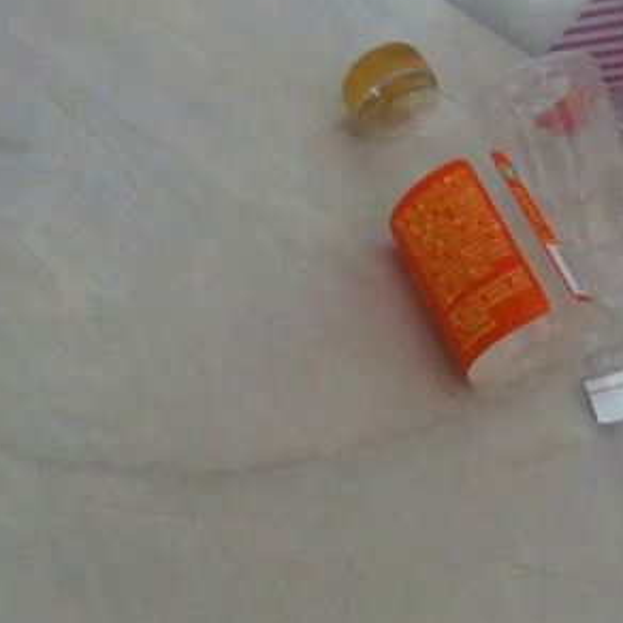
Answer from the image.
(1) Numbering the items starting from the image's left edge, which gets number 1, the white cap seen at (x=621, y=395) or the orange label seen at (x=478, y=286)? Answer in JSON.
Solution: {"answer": "the orange label"}
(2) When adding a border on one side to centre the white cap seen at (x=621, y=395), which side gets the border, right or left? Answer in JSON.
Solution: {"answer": "right"}
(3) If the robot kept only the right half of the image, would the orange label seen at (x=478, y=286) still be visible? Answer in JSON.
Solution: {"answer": "yes"}
